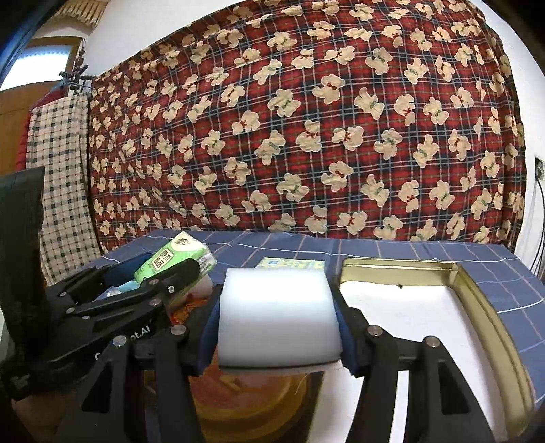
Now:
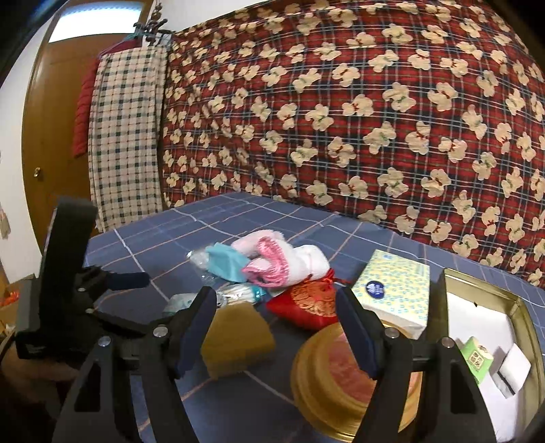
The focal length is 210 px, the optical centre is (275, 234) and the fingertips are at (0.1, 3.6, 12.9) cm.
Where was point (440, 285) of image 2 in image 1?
[339, 277]
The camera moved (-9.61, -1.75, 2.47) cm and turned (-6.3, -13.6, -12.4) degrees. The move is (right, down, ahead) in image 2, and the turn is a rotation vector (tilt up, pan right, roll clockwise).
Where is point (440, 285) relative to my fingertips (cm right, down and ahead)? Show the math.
In image 1: (339, 277)
Lens distortion: too large to triangulate
Depth ≈ 21.8 cm
Right of the camera ≈ 23.0 cm
Down from the camera ≈ 7.0 cm
Offset = (right, down, depth) - fingertips = (23.0, 7.0, 21.8) - (0.1, 3.6, 12.9) = (22.9, 3.4, 8.9) cm
If I closed now, would that point be between the fingertips? no
